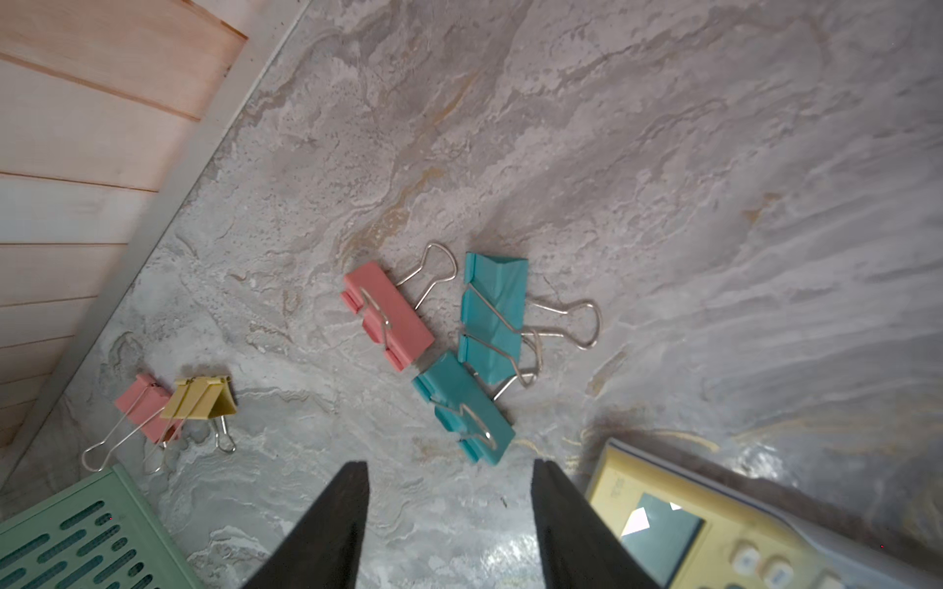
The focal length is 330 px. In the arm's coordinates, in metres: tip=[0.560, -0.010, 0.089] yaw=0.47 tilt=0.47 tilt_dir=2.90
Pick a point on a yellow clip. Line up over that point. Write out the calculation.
Yellow clip: at (201, 399)
Going straight down, the gripper lands at: (505, 383)
Error right in the image ≈ -0.206 m
Error up in the image ≈ -0.041 m
Image right, in the arm's axes = (cos(yaw), sin(yaw)) = (cos(0.47), sin(0.47)) = (0.892, 0.453)
Image up, in the arm's axes = (-sin(yaw), cos(yaw)) = (-0.453, 0.892)
Move = error right * image right + error up * image up = -0.206 * (0.892, 0.453) + (-0.041) * (-0.453, 0.892) = (-0.165, -0.130) m
Target = tip + move = (0.560, -0.010) + (-0.165, -0.130) = (0.395, -0.140) m
Length of the move = sqrt((-0.165)^2 + (-0.130)^2) = 0.210 m
Already lined up (within 0.02 m)? 0.210 >= 0.02, so no
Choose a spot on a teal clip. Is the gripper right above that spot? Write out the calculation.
Teal clip: at (466, 412)
Going straight down, the gripper lands at: (505, 383)
Error right in the image ≈ -0.017 m
Error up in the image ≈ -0.014 m
Image right, in the arm's axes = (cos(yaw), sin(yaw)) = (cos(0.47), sin(0.47)) = (0.892, 0.453)
Image up, in the arm's axes = (-sin(yaw), cos(yaw)) = (-0.453, 0.892)
Move = error right * image right + error up * image up = -0.017 * (0.892, 0.453) + (-0.014) * (-0.453, 0.892) = (-0.009, -0.020) m
Target = tip + move = (0.560, -0.010) + (-0.009, -0.020) = (0.551, -0.030) m
Length of the move = sqrt((-0.009)^2 + (-0.020)^2) = 0.022 m
Lined up (within 0.02 m)? 0.022 >= 0.02, so no
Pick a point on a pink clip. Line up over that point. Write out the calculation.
Pink clip: at (145, 397)
Going straight down, the gripper lands at: (505, 383)
Error right in the image ≈ -0.278 m
Error up in the image ≈ -0.054 m
Image right, in the arm's axes = (cos(yaw), sin(yaw)) = (cos(0.47), sin(0.47)) = (0.892, 0.453)
Image up, in the arm's axes = (-sin(yaw), cos(yaw)) = (-0.453, 0.892)
Move = error right * image right + error up * image up = -0.278 * (0.892, 0.453) + (-0.054) * (-0.453, 0.892) = (-0.224, -0.174) m
Target = tip + move = (0.560, -0.010) + (-0.224, -0.174) = (0.336, -0.184) m
Length of the move = sqrt((-0.224)^2 + (-0.174)^2) = 0.284 m
Already lined up (within 0.02 m)? 0.284 >= 0.02, so no
